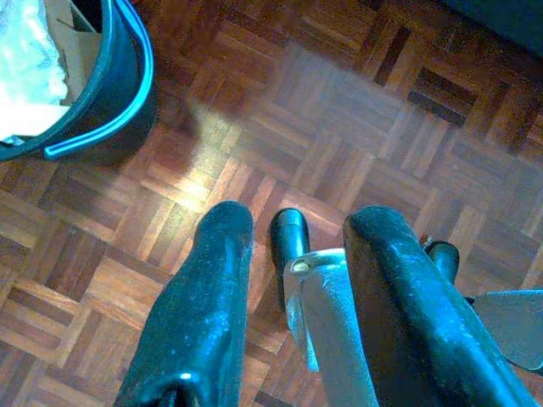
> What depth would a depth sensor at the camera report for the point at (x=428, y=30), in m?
0.67
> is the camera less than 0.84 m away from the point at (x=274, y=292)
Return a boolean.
true
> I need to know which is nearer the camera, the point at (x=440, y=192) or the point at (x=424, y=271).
point at (x=424, y=271)
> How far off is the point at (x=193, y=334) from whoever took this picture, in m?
0.05
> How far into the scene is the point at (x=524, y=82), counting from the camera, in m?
0.68
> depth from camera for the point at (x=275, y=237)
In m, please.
0.64
